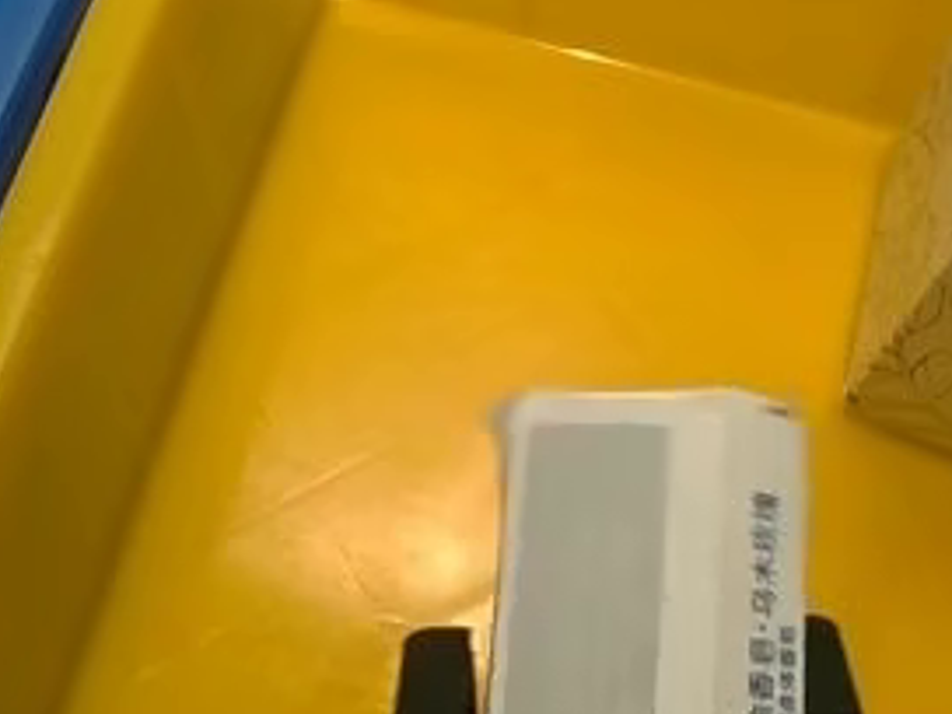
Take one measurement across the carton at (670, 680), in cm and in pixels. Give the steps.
Real size ≈ 3.5 cm
Endpoints: (491, 679), (802, 682)
Size in the image = sqrt((802 - 491)^2 + (682 - 679)^2) = 311 px
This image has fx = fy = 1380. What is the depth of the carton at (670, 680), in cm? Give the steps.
Distance from the camera = focal length * real size / size in the image = 1380 * 3.5 / 311 = 15.5 cm
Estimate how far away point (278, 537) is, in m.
0.24
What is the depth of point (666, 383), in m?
0.26
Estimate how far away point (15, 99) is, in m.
0.19
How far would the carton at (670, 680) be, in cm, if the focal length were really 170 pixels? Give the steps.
Distance from the camera = focal length * real size / size in the image = 170 * 3.5 / 311 = 1.9 cm
